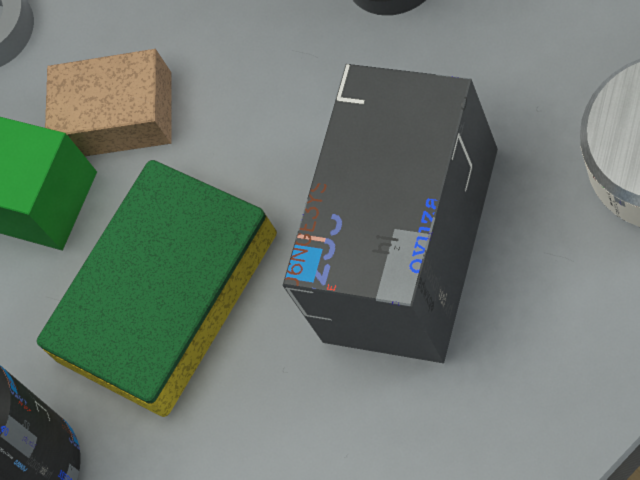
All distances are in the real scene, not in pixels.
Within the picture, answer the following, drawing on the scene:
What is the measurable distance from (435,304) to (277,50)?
0.20 m

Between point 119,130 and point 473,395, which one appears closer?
point 473,395

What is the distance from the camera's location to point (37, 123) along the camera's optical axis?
1048 millimetres

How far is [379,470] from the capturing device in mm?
915

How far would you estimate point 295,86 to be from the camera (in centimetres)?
101.5

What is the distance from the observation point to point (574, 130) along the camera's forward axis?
96.3 centimetres

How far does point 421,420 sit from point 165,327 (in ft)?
0.45

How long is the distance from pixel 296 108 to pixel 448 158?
5.80 inches

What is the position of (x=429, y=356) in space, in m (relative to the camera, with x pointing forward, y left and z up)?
(0.924, -0.054, -0.057)

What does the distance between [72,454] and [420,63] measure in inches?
10.81

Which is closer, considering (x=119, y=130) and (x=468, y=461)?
(x=468, y=461)

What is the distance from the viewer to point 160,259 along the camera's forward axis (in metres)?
0.96

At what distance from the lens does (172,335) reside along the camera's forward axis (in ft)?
3.09

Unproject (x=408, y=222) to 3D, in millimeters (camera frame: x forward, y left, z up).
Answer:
(877, -41, 8)

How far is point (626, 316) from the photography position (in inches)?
36.03

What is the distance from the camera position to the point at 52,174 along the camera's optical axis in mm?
980
